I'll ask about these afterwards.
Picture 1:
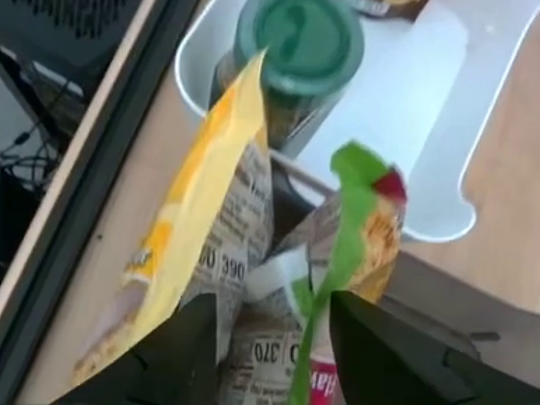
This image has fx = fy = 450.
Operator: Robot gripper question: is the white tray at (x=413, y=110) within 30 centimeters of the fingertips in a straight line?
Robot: yes
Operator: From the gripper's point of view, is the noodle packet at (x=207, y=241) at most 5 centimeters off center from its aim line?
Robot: yes
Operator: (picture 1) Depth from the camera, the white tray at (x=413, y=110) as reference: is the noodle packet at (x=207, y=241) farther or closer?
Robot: closer
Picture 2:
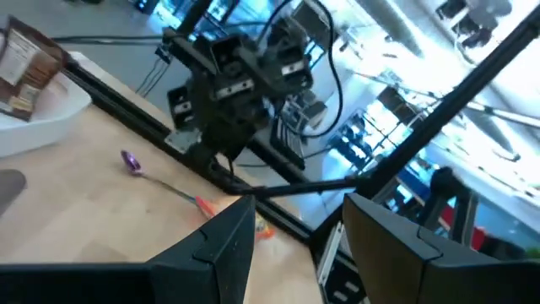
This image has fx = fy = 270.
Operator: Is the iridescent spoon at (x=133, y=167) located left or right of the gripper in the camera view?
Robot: left
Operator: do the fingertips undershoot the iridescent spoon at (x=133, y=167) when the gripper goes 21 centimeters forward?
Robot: yes
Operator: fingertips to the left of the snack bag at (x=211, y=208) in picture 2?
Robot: no
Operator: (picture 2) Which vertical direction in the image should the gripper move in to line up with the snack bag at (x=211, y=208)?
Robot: down
